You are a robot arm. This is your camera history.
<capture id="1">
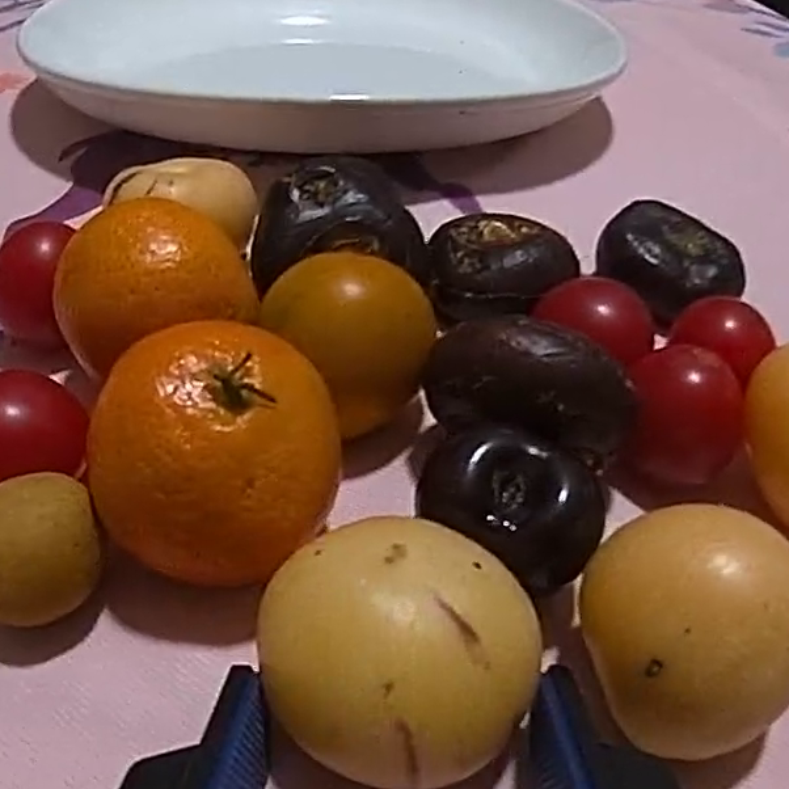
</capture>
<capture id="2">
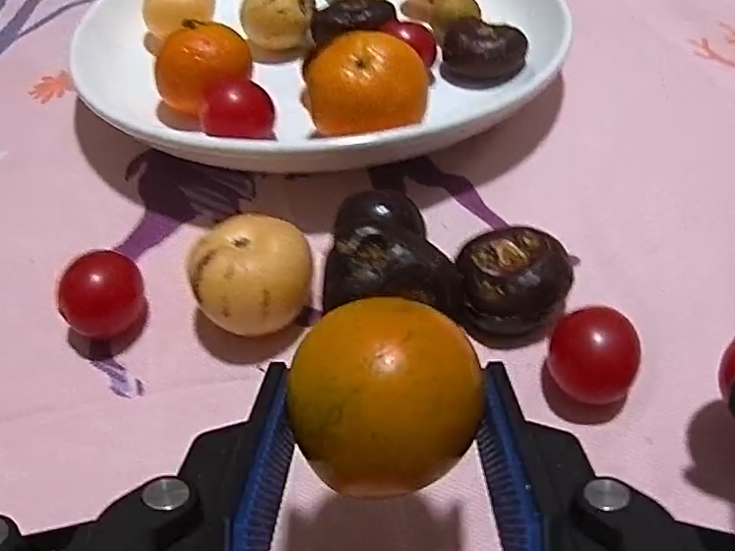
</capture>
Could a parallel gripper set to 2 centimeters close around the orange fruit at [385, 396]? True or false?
false

